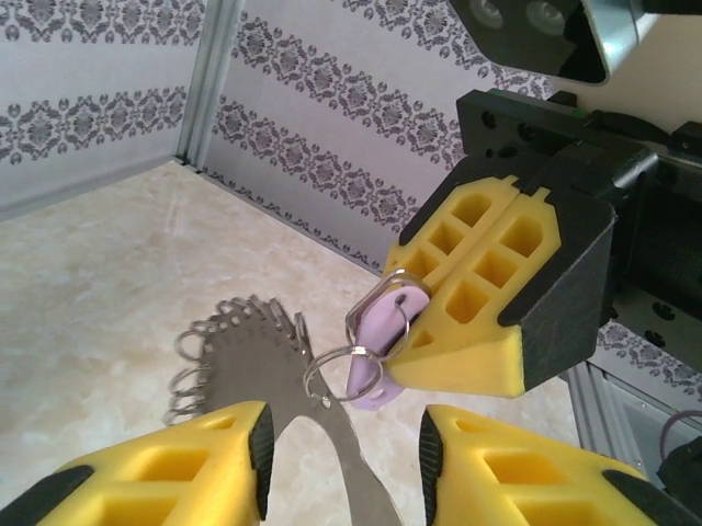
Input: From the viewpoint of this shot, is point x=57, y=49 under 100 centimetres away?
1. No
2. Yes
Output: 2
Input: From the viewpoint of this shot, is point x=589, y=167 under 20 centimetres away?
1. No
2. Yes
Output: 2
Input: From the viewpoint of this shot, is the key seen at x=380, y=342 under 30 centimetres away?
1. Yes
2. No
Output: 1
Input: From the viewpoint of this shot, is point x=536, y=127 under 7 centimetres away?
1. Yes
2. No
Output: 2
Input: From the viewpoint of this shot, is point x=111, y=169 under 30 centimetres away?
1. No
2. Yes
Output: 1
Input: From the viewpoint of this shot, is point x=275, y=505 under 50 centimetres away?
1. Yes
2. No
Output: 1
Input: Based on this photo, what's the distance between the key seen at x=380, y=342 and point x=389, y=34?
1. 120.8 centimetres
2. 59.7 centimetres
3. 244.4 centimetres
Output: 2
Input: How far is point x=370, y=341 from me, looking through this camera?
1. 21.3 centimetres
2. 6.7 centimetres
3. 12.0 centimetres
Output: 3
